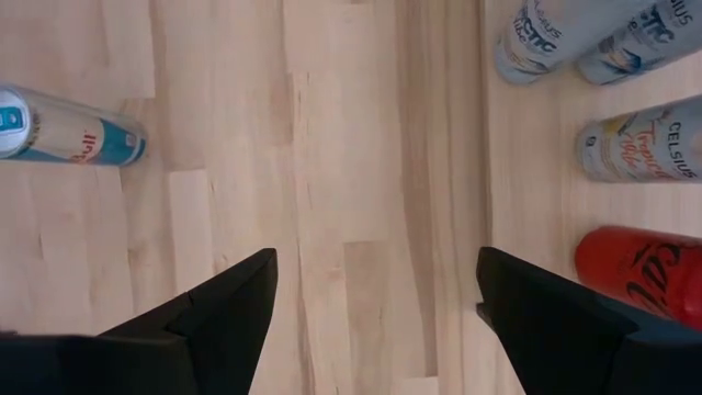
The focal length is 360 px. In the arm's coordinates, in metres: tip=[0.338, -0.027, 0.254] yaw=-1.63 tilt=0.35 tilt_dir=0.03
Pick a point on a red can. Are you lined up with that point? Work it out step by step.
Red can: at (637, 263)
Where the gripper would land: (367, 215)
Error right in the image ≈ 0.192 m
Error up in the image ≈ -0.028 m
Image right, in the arm's axes = (cos(yaw), sin(yaw)) = (cos(-1.63), sin(-1.63)) = (-0.059, -0.998)
Image up, in the arm's axes = (-sin(yaw), cos(yaw)) = (0.998, -0.059)
Move = error right × image right + error up × image up = 0.192 × (-0.059, -0.998) + (-0.028) × (0.998, -0.059) = (-0.039, -0.190) m
Target = tip + move = (0.338, -0.027) + (-0.039, -0.190) = (0.299, -0.217) m
Length of the move = √((-0.039)² + (-0.190)²) = 0.194 m
Lined up (within 0.02 m)? 0.194 ≥ 0.02, so no
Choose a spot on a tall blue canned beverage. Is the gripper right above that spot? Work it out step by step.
Tall blue canned beverage: at (55, 131)
Where the gripper would land: (367, 215)
Error right in the image ≈ -0.225 m
Error up in the image ≈ 0.066 m
Image right, in the arm's axes = (cos(yaw), sin(yaw)) = (cos(-1.63), sin(-1.63)) = (-0.059, -0.998)
Image up, in the arm's axes = (-sin(yaw), cos(yaw)) = (0.998, -0.059)
Move = error right × image right + error up × image up = -0.225 × (-0.059, -0.998) + 0.066 × (0.998, -0.059) = (0.079, 0.221) m
Target = tip + move = (0.338, -0.027) + (0.079, 0.221) = (0.417, 0.194) m
Length of the move = √(0.079² + 0.221²) = 0.235 m
Lined up (within 0.02 m)? 0.235 ≥ 0.02, so no
